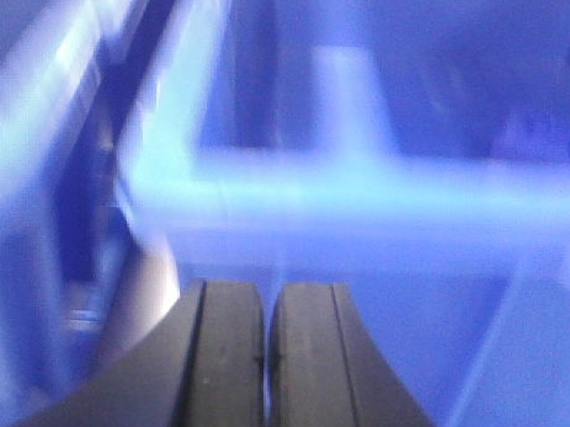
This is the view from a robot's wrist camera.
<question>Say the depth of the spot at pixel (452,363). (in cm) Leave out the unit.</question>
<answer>23.1</answer>
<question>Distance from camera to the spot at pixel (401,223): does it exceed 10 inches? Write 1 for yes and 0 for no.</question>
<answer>0</answer>
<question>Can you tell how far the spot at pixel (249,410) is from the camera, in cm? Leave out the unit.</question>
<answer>8.4</answer>
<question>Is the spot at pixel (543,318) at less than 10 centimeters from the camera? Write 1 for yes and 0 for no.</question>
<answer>0</answer>
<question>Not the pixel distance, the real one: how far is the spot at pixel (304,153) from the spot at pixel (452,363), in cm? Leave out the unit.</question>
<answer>25.6</answer>
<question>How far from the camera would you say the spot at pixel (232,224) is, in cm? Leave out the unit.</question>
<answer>16.1</answer>
